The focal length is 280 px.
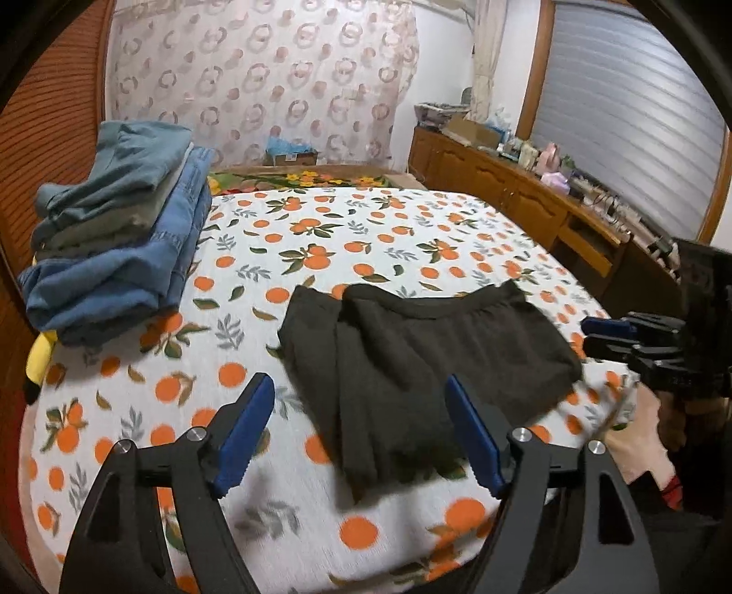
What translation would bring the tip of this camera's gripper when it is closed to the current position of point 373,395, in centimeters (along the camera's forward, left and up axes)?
(1.9, -0.9, -1.3)

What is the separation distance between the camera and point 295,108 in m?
1.566

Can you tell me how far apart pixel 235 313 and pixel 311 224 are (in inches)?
6.51

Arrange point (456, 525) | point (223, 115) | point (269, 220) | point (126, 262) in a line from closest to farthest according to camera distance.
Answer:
point (456, 525), point (126, 262), point (269, 220), point (223, 115)

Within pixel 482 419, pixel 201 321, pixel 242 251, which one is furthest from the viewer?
pixel 242 251

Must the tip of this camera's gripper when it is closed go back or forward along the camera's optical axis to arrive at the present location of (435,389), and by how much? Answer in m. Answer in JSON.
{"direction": "forward", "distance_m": 0.023}

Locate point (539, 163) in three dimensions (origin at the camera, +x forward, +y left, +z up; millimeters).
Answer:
(1259, -1072, 855)

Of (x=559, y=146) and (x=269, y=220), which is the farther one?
(x=559, y=146)

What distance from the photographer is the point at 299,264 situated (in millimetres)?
268

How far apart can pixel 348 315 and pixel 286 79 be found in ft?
6.621

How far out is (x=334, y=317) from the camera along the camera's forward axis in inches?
7.96

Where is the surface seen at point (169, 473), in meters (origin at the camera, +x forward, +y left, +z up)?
(0.056, 0.053, -0.046)

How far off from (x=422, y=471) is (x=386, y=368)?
67 millimetres

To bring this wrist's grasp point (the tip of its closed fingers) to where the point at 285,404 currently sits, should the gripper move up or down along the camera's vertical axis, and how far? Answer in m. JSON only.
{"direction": "down", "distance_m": 0.025}

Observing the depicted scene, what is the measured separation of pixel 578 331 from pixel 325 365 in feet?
0.977

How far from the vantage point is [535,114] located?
1.292 meters

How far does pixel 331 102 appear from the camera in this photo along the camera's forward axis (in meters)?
1.604

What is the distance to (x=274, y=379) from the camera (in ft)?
0.581

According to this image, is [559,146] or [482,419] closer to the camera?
[482,419]

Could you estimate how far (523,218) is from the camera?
1245 mm

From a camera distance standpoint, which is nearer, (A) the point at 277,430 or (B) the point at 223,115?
(A) the point at 277,430

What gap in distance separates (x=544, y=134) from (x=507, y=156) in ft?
1.189

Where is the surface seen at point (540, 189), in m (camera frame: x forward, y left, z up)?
(1.102, -0.910, 0.589)

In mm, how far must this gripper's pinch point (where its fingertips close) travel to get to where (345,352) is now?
44

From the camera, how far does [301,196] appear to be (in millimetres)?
390

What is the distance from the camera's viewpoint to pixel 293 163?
5.343 ft

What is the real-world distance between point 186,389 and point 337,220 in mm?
267
